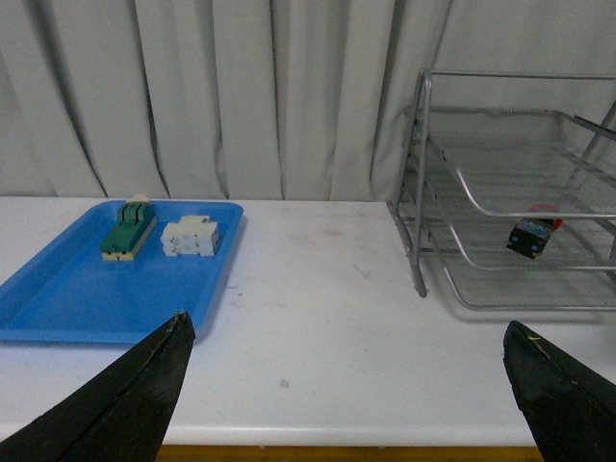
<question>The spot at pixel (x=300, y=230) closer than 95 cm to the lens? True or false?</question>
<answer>True.</answer>
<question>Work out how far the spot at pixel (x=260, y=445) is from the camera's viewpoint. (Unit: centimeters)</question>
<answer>34.6 cm.</answer>
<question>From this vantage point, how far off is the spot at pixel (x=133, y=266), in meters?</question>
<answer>0.568 m.</answer>
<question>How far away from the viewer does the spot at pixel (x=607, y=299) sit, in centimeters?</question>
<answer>51.7 cm.</answer>
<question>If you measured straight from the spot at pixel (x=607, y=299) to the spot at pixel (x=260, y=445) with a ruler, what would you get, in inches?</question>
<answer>19.4 in.</answer>
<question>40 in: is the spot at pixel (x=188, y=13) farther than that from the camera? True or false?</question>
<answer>False.</answer>
